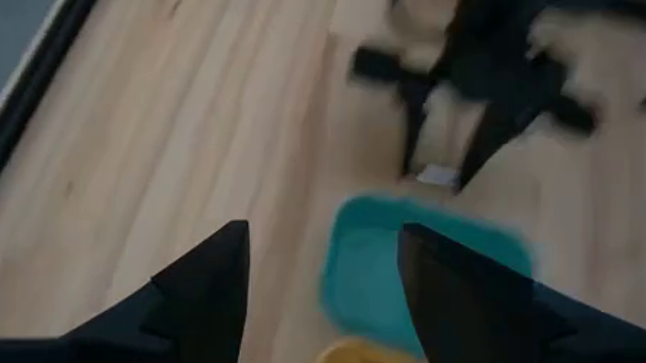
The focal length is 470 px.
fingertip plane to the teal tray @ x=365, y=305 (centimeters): 22.2
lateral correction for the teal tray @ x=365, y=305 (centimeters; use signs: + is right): 5.9
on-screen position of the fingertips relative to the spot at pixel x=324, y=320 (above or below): above
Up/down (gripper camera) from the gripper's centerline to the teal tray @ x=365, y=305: down
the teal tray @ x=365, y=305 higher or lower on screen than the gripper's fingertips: lower
